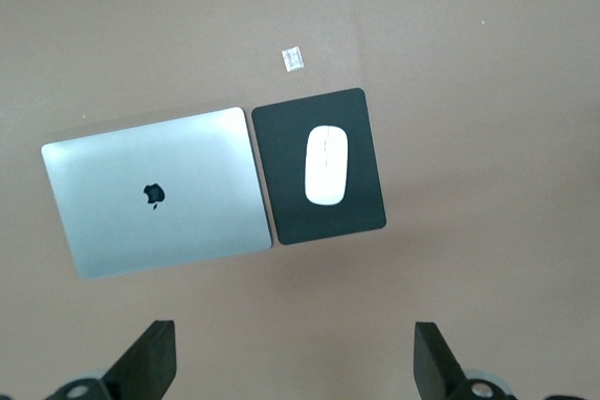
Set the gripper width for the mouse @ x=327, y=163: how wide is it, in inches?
2.4
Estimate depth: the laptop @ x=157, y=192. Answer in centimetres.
59.5
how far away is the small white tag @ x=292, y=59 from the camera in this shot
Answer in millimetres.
563
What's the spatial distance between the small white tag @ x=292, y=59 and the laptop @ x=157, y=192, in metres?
0.276
